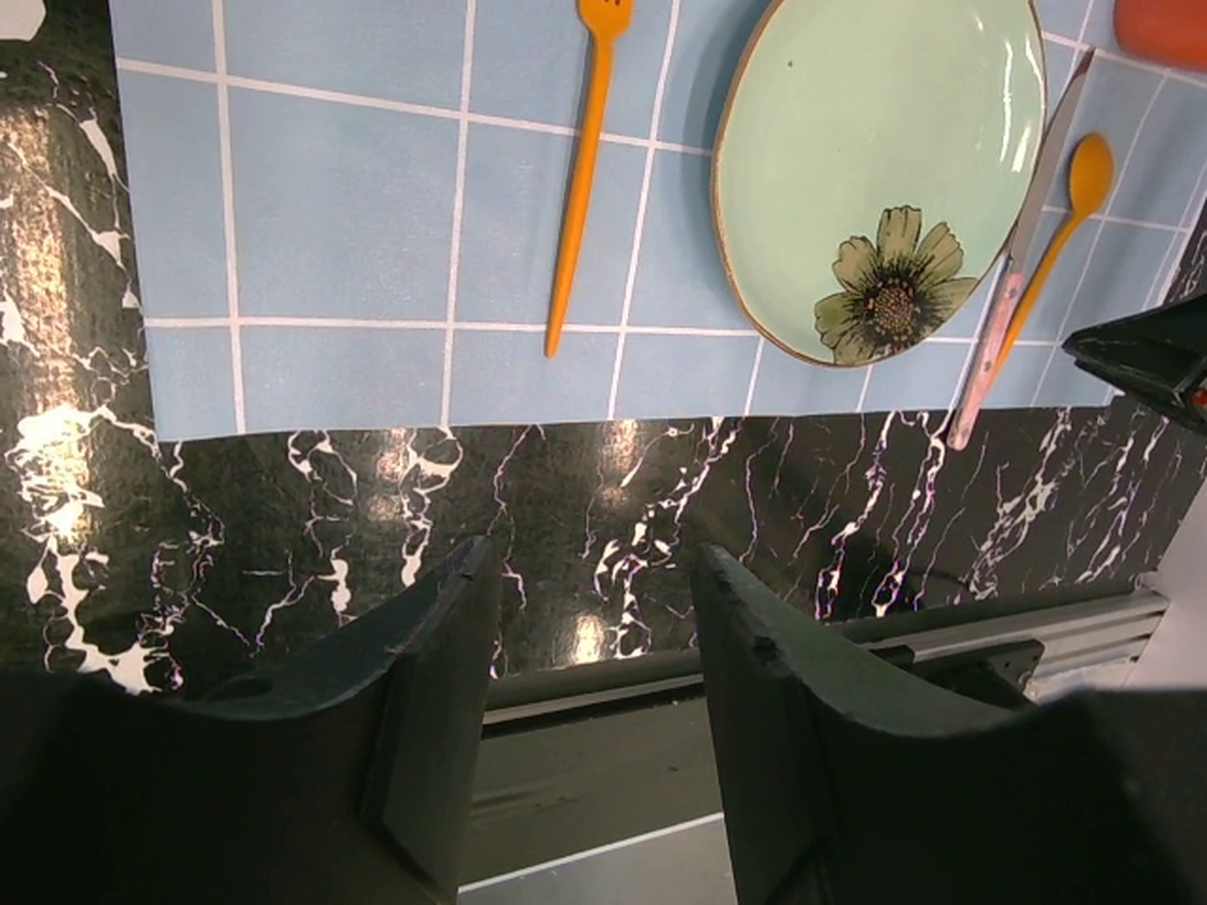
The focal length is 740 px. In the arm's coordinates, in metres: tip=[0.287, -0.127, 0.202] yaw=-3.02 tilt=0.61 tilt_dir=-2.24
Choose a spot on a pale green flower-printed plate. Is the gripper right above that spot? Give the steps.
Pale green flower-printed plate: at (877, 140)
Going straight down, the gripper lands at: (398, 323)
Error right in the picture ≈ 0.234 m
Error up in the picture ≈ 0.068 m
Picture right, in the arm's axes = (cos(yaw), sin(yaw)) = (cos(-3.02), sin(-3.02)) = (-0.993, -0.121)
Picture up, in the arm's axes = (-sin(yaw), cos(yaw)) = (0.121, -0.993)
Move = error right * picture right + error up * picture up = 0.234 * (-0.993, -0.121) + 0.068 * (0.121, -0.993) = (-0.224, -0.096) m
Target = tip + move = (0.287, -0.127) + (-0.224, -0.096) = (0.063, -0.223) m
Distance to move = sqrt((-0.224)^2 + (-0.096)^2) = 0.244 m
Lined up (within 0.02 m)? 0.244 >= 0.02, so no
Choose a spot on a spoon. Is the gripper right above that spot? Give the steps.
Spoon: at (1091, 170)
Going straight down, the gripper lands at: (398, 323)
Error right in the picture ≈ 0.409 m
Error up in the picture ≈ 0.051 m
Picture right, in the arm's axes = (cos(yaw), sin(yaw)) = (cos(-3.02), sin(-3.02)) = (-0.993, -0.121)
Picture up, in the arm's axes = (-sin(yaw), cos(yaw)) = (0.121, -0.993)
Move = error right * picture right + error up * picture up = 0.409 * (-0.993, -0.121) + 0.051 * (0.121, -0.993) = (-0.400, -0.100) m
Target = tip + move = (0.287, -0.127) + (-0.400, -0.100) = (-0.113, -0.227) m
Distance to move = sqrt((-0.400)^2 + (-0.100)^2) = 0.412 m
Lined up (within 0.02 m)? 0.412 >= 0.02, so no
